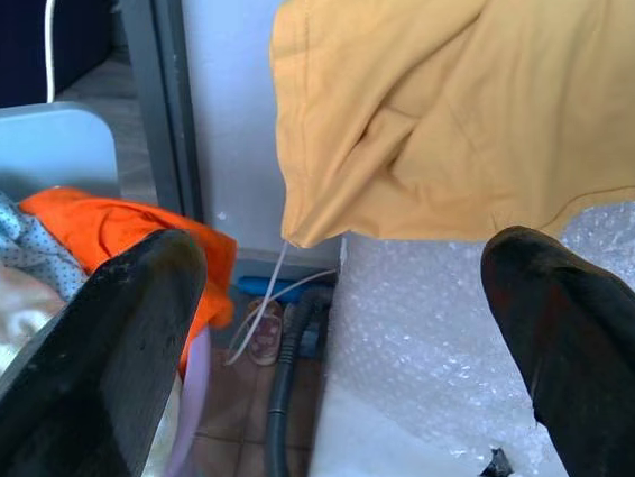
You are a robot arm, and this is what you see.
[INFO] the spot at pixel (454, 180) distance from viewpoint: 0.23 m.
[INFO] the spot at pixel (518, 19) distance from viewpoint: 0.19 m.
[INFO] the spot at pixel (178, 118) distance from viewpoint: 0.82 m.
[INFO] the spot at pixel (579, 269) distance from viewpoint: 0.08 m.
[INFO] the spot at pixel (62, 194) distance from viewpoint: 0.38 m.
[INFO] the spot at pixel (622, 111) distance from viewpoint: 0.20 m.
